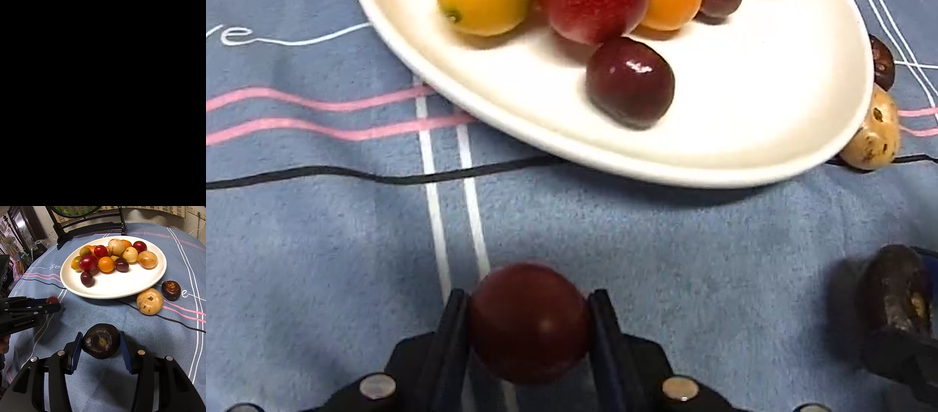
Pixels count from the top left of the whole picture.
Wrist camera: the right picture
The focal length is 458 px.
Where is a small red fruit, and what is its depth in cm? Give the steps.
Location: (530, 322)
Endpoints: (468, 323), (590, 323)
Apparent size = 590 - 468 = 122 px
Physical size: about 3.0 cm
Distance = focal length * physical size / apparent size = 458 * 3.0 / 122 = 11.3 cm
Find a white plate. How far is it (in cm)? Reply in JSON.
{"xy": [787, 128], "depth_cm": 16.6}
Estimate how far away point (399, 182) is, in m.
0.156
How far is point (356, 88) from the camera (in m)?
0.169
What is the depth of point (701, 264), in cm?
15.5
